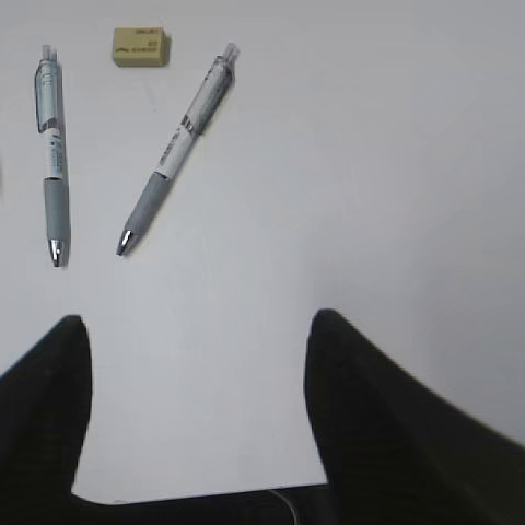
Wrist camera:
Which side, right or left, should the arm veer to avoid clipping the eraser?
Right.

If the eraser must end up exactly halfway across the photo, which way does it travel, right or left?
Right.

